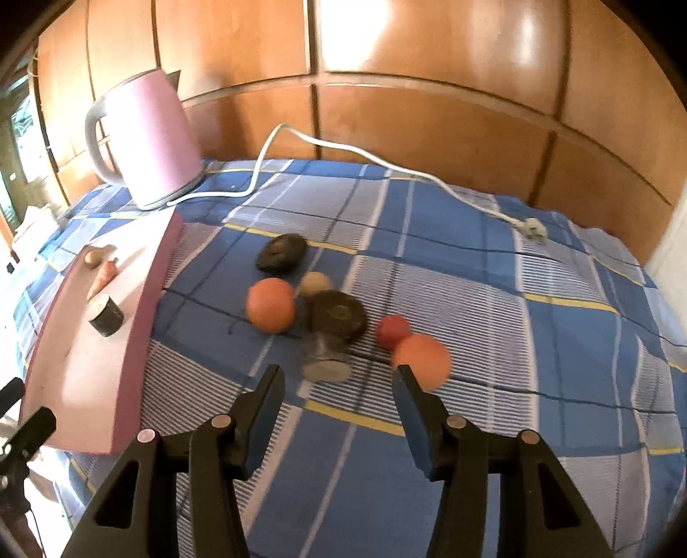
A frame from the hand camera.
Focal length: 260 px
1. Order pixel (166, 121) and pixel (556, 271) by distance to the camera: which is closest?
pixel (556, 271)
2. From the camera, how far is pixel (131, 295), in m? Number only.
0.215
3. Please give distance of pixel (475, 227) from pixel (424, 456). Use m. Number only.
0.264
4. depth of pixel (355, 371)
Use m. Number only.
0.177
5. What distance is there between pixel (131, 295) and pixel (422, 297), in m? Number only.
0.290
